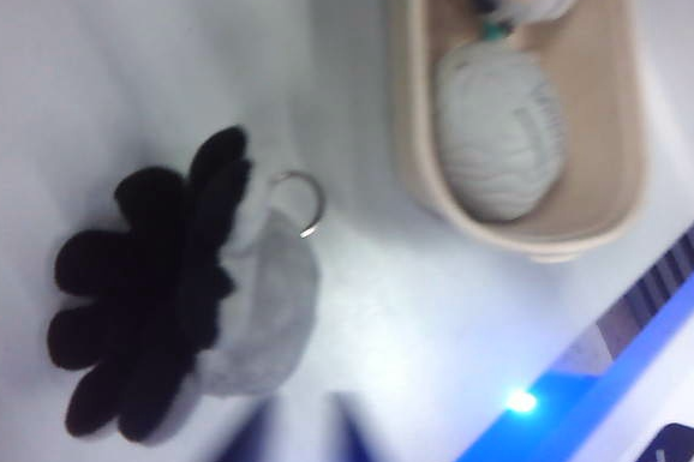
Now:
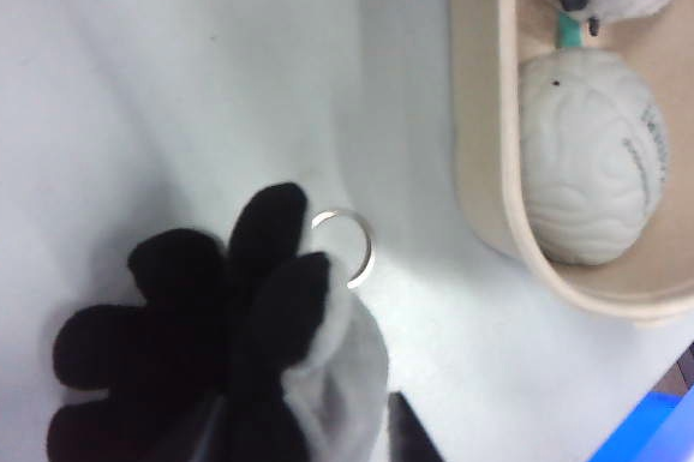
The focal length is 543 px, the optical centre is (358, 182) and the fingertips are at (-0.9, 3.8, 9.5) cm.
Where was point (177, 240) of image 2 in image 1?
[151, 175]
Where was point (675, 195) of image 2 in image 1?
[576, 166]
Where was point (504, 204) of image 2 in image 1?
[416, 156]
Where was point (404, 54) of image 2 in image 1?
[349, 52]
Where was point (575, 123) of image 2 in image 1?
[477, 97]
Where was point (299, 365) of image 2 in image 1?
[229, 240]
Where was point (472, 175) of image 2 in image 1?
[401, 143]
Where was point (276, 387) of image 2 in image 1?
[212, 259]
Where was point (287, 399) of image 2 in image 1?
[220, 265]
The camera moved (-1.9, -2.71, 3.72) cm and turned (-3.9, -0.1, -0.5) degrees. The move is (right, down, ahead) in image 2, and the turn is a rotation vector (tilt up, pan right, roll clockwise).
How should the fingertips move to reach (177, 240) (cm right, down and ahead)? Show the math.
In image 1: (151, 175)
Lens distortion: small
With the camera's turn undone = (151, 175) rotated by (3.9, 0.1, 0.5) degrees = (152, 136)
Parallax in y = 136 - 240 = -104 px
Pixels from centre = 136 - 182 = -46 px
Depth = (focal length * move down - pixels from centre * move ahead) / parallax = (543 * (-2.71) - (-46) * 3.72) / (-104) = (-1471.53 - (-171.12)) / (-104) = -1300.41 / (-104) = 12.5 cm
Right of the camera = (x - centre x) * depth / focal length = (177 - 358) * 12.5 / 543 = -4.2 cm
Down from the camera = (y - centre y) * depth / focal length = (240 - 182) * 12.5 / 543 = 1.3 cm
Offset = (right, down, depth) - fingertips = (-4.2, 1.3, 12.5) - (-0.9, 3.8, 9.5) = (-3.3, -2.5, 3.0) cm
Between the fingers? no
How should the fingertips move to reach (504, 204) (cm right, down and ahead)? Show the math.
In image 1: (416, 156)
Lens distortion: small
With the camera's turn undone = (416, 156) rotated by (3.9, 0.1, 0.5) degrees = (418, 119)
Parallax in x = 418 - 504 = -86 px
Pixels from centre = 418 - 358 = 60 px
Depth = (focal length * move right - pixels from centre * move ahead) / parallax = (543 * (-1.9) - 60 * 3.72) / (-86) = (-1031.7 - 223.2) / (-86) = -1254.9 / (-86) = 14.6 cm
Right of the camera = (x - centre x) * depth / focal length = (504 - 358) * 14.6 / 543 = 3.9 cm
Down from the camera = (y - centre y) * depth / focal length = (204 - 182) * 14.6 / 543 = 0.6 cm
Offset = (right, down, depth) - fingertips = (3.9, 0.6, 14.6) - (-0.9, 3.8, 9.5) = (4.8, -3.2, 5.1) cm
Between the fingers? no
